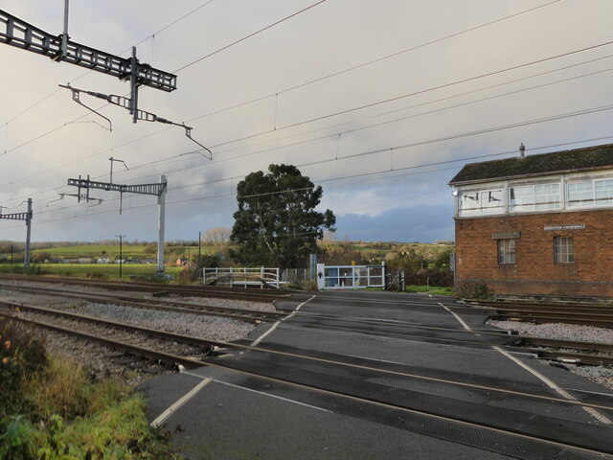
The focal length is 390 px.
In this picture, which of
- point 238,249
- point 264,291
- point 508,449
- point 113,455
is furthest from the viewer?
point 238,249

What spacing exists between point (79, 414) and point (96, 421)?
70 centimetres

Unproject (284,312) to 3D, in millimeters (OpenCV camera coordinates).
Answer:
(-806, 3098, 14625)

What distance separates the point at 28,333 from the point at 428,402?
21.2 ft

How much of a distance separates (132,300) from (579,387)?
60.3ft

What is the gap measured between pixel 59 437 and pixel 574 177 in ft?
88.7

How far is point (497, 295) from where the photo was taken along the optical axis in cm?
2367

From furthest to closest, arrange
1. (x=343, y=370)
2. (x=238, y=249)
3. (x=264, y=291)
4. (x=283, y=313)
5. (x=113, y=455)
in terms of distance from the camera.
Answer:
(x=238, y=249)
(x=264, y=291)
(x=283, y=313)
(x=343, y=370)
(x=113, y=455)

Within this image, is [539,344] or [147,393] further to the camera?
[539,344]

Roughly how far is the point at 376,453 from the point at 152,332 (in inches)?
314

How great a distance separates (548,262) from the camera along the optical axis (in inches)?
908

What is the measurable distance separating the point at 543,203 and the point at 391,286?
35.1 ft

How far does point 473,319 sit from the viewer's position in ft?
43.1

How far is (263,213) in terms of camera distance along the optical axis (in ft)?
138

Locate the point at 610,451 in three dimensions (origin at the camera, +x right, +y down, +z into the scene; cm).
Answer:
(306, 223, 393)

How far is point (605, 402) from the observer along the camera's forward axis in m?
5.39

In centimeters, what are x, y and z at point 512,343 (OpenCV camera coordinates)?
(502, 276, 951)

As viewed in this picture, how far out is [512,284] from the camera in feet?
79.2

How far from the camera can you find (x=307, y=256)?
41.0 meters

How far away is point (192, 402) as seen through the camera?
538 cm

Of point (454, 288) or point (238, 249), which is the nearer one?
point (454, 288)

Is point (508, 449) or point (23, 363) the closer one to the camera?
point (508, 449)

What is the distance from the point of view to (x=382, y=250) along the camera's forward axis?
2527 inches
